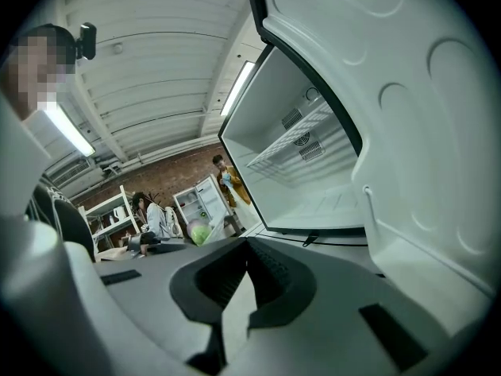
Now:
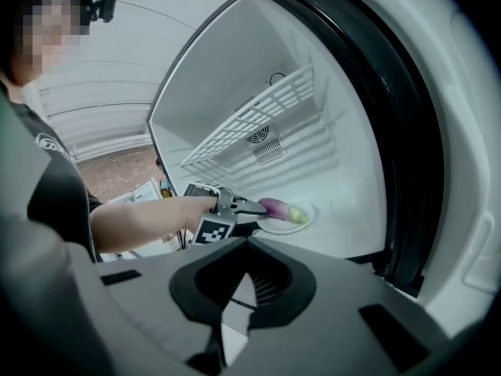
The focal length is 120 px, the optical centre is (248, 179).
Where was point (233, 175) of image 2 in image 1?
[283, 170]
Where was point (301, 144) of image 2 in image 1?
[335, 144]
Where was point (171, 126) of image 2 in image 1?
[236, 138]
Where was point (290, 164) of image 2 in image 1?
[328, 161]
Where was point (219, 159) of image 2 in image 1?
[273, 159]
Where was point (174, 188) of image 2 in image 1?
[244, 182]
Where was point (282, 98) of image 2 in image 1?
[314, 119]
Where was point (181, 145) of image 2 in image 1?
[246, 151]
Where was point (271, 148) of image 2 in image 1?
[312, 148]
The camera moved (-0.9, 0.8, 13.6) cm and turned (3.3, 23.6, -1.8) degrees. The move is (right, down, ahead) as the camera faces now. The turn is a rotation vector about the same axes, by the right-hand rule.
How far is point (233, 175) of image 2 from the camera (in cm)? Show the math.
Match in image 1: (283, 170)
Lens distortion: small
Corrected for the turn = (283, 170) rotated by (-3.3, -23.6, 1.8) degrees = (233, 177)
Disparity in y = 177 − 175 = 2 px, too small to triangulate
Depth ≈ 44.8 cm
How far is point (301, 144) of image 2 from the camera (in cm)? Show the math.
Match in image 1: (335, 144)
Lens distortion: too large to triangulate
Depth ≈ 29.9 cm
